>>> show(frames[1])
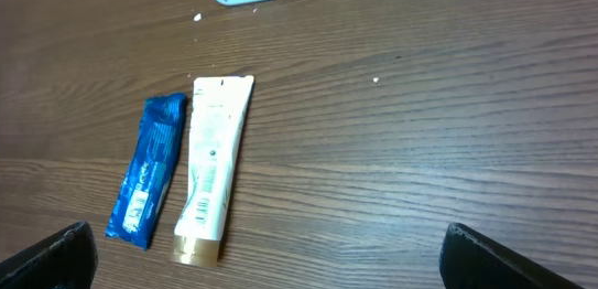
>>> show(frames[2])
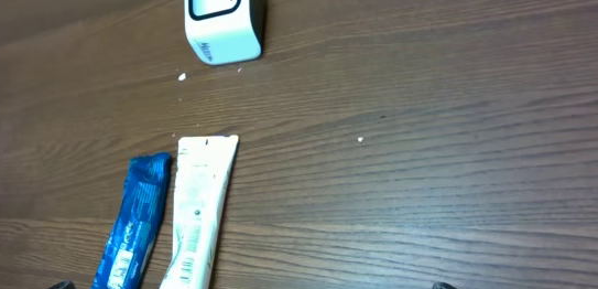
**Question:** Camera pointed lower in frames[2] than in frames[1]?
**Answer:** no

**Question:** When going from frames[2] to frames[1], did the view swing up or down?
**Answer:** down

